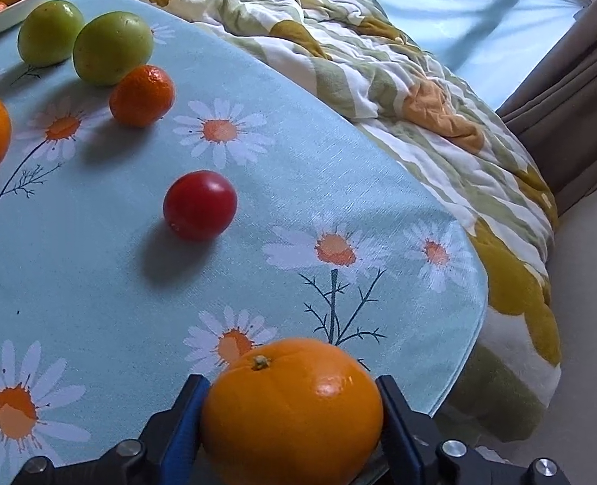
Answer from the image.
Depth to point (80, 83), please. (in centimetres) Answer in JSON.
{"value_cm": 17.6}
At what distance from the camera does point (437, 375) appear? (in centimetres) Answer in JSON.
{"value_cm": 13.2}
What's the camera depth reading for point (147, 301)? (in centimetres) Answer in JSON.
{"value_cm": 12.8}
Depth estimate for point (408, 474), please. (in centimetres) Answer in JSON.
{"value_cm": 6.5}
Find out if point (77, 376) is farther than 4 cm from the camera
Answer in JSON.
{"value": true}
